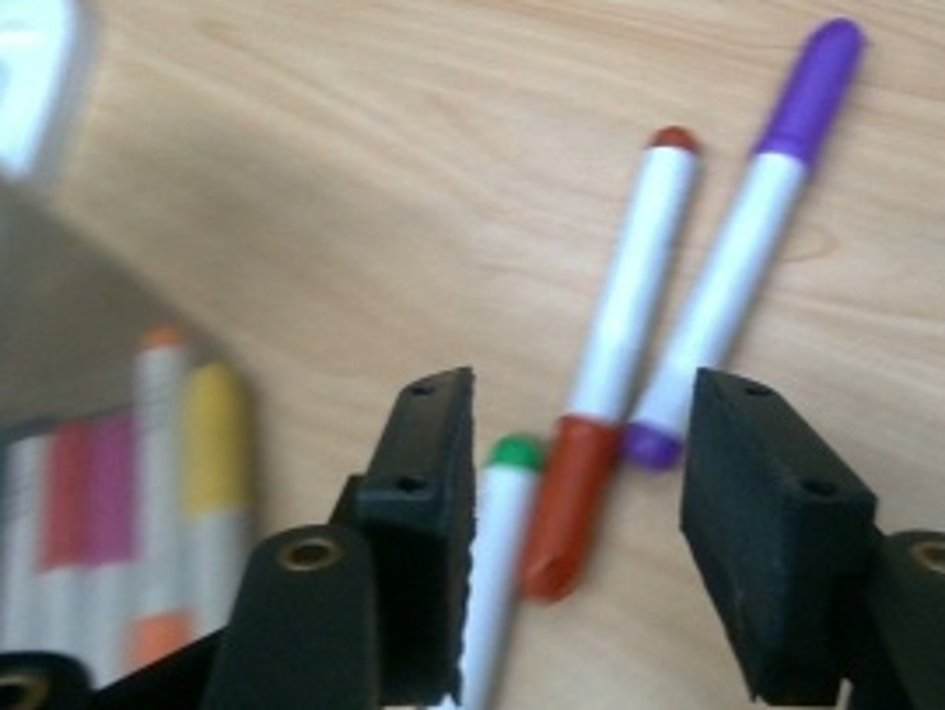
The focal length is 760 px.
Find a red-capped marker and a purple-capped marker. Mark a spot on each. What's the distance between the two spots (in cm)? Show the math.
Red-capped marker: at (586, 442), depth ≈ 19.2 cm
Purple-capped marker: at (782, 155), depth ≈ 19.9 cm
Gap in the image plane ≈ 9.1 cm
Depth gap = 19.9 - 19.2 = 0.7 cm
Total distance = √(gap in the image plane² + depth gap²) = √(9.1² + 0.7²) = 9.1 cm
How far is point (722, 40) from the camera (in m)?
0.232
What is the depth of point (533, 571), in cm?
18.8
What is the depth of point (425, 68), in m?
0.264
